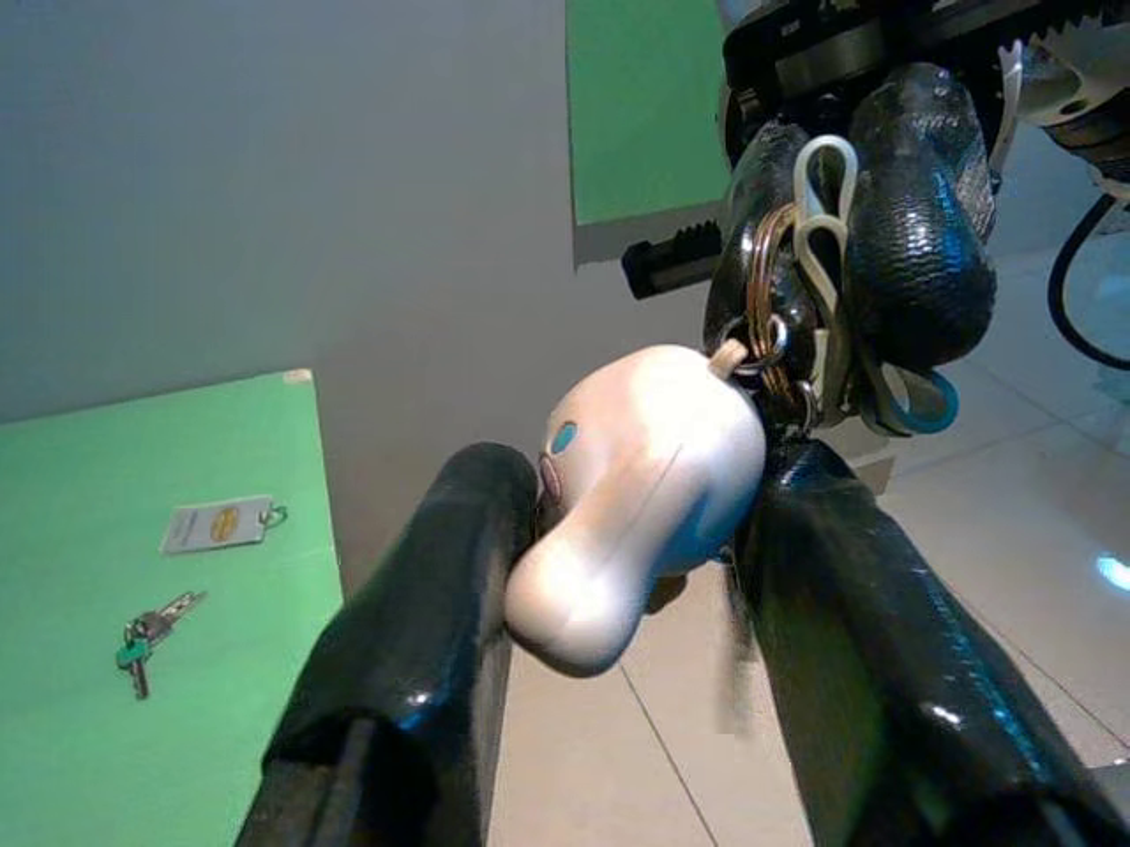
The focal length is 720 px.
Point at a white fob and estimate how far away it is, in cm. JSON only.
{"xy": [640, 496], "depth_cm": 7.8}
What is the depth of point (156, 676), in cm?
45.6
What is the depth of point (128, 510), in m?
0.574
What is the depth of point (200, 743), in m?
0.421
